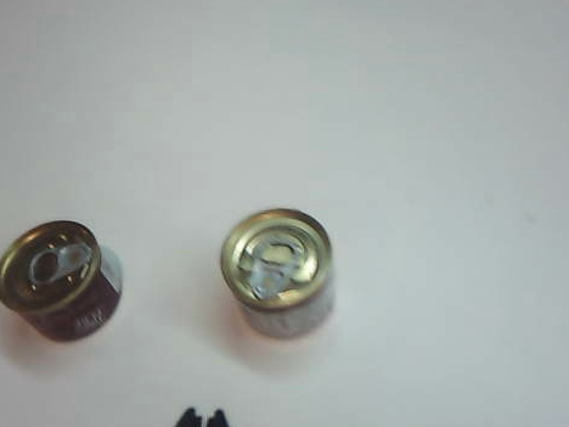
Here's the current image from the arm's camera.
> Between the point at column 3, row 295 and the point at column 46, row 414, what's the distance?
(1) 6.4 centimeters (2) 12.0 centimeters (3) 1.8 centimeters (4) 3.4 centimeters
(1) 6.4 centimeters
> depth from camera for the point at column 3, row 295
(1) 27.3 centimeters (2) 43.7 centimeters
(1) 27.3 centimeters
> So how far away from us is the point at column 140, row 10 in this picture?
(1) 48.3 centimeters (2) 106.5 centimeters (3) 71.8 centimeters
(1) 48.3 centimeters
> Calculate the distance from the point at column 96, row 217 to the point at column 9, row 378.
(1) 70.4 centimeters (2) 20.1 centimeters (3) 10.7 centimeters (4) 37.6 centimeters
(3) 10.7 centimeters
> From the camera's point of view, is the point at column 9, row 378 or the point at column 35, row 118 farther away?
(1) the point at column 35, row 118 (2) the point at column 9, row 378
(1) the point at column 35, row 118
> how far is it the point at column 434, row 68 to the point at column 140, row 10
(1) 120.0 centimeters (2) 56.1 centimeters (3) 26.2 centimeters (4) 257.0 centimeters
(3) 26.2 centimeters
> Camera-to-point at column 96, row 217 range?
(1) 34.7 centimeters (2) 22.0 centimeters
(1) 34.7 centimeters
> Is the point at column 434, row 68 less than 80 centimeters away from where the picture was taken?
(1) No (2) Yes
(2) Yes
